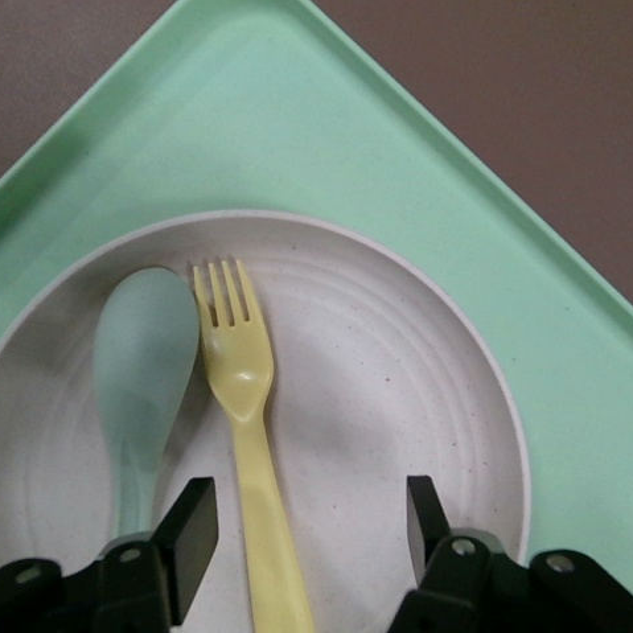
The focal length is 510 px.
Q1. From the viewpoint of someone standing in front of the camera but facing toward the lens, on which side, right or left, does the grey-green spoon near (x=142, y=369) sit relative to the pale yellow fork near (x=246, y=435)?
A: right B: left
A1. A: right

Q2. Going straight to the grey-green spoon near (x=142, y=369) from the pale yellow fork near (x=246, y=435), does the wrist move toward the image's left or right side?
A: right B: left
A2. B: left

